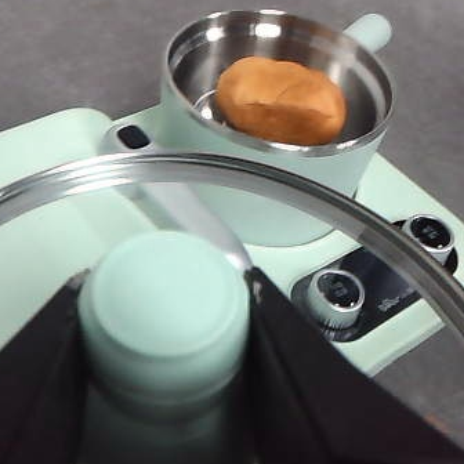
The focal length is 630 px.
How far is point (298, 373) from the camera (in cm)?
8.2
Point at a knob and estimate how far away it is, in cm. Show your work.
Position in the image: (334, 287)
Edge pixels: (324, 324), (344, 271)
Span in pixels = sqrt((344 - 324)**2 + (324 - 271)**2) = 57 px
True span ~ 3.5 cm
Depth = focal length * true span / span in pixels = 630 * 3.5 / 57 = 38.7 cm
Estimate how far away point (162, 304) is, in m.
0.106
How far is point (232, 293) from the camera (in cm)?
10.5
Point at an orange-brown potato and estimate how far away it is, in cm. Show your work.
Position in the image: (282, 101)
Edge pixels: (216, 88), (345, 113)
Span in pixels = sqrt((345 - 216)**2 + (113 - 88)**2) = 131 px
True span ~ 8.9 cm
Depth = focal length * true span / span in pixels = 630 * 8.9 / 131 = 42.8 cm
